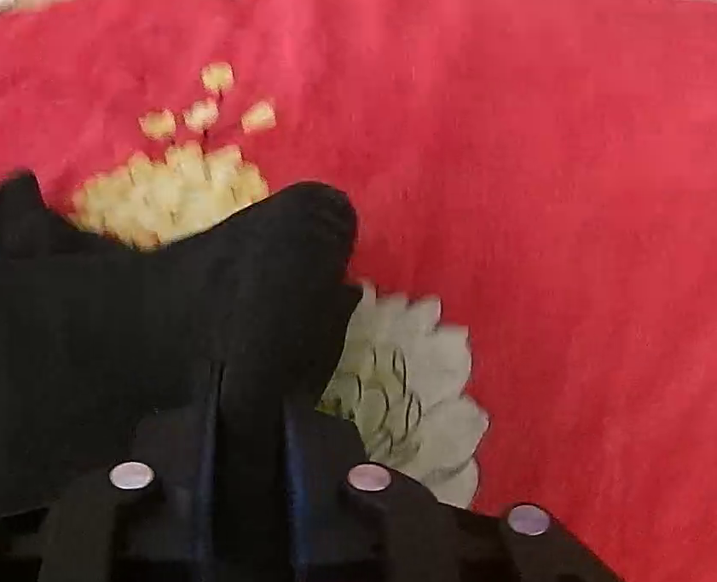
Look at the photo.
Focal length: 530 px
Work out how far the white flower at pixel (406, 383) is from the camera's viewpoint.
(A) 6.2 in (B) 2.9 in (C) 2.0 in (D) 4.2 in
A
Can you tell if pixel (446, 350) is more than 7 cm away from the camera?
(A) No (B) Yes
B
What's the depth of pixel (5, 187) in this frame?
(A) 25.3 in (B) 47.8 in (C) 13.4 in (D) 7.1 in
D
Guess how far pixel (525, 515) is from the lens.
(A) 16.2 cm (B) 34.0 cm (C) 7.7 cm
C
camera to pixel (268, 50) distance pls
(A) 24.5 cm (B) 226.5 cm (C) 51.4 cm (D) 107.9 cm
A
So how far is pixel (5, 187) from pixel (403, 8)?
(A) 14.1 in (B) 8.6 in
B
